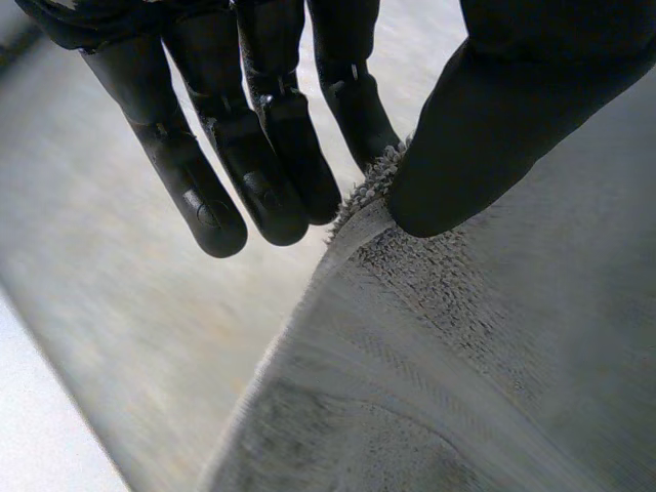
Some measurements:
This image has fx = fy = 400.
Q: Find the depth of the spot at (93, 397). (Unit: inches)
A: 26.5
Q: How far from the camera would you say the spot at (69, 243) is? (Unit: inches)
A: 31.6
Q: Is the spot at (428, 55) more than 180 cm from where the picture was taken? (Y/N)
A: N
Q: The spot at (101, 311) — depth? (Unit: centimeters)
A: 73.0
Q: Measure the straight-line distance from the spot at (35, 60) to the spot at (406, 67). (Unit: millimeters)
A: 956
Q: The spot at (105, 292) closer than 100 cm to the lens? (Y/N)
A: Y
